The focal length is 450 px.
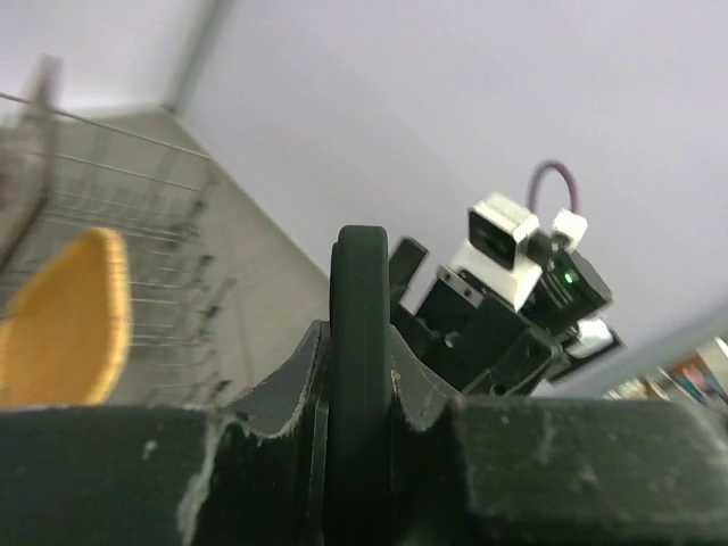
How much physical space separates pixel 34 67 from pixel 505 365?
2.701 ft

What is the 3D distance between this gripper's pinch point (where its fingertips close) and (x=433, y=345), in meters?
0.19

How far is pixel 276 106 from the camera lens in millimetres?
884

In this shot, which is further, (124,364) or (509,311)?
(124,364)

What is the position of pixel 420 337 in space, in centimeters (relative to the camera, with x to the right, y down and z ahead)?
(4.1, 4.6, 32.9)

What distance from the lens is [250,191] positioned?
38.76 inches

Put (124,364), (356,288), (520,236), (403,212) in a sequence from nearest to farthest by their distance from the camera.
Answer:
(356,288) < (520,236) < (124,364) < (403,212)

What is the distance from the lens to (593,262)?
28.73 inches

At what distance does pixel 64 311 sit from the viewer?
0.45 metres

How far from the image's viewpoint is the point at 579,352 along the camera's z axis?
22.87 inches

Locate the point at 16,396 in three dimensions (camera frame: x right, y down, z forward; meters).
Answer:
(-0.336, 0.117, 0.426)

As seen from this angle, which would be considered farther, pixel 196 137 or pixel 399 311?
pixel 196 137

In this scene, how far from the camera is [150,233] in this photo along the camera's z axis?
72.6cm

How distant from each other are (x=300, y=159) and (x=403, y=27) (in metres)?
0.31

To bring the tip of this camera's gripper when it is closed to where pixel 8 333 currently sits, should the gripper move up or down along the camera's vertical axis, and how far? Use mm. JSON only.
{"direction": "down", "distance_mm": 44}

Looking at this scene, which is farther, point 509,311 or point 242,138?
point 242,138

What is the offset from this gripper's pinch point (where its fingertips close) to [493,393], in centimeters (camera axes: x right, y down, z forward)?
(8.3, 5.5, 12.9)

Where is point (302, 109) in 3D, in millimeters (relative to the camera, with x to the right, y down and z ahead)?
(-122, -321, 863)

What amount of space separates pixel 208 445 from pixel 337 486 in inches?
2.08

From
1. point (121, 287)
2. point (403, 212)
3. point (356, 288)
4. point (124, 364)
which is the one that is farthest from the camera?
point (403, 212)

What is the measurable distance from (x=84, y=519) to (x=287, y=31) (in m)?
0.93

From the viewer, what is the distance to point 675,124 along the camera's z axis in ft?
2.03

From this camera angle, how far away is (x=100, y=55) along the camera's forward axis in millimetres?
759

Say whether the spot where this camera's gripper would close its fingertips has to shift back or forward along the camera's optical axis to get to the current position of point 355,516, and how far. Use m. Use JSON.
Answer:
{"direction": "back", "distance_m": 0.072}

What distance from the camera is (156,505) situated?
0.03 meters

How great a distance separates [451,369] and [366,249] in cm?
22.3

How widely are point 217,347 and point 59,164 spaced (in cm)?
39.3
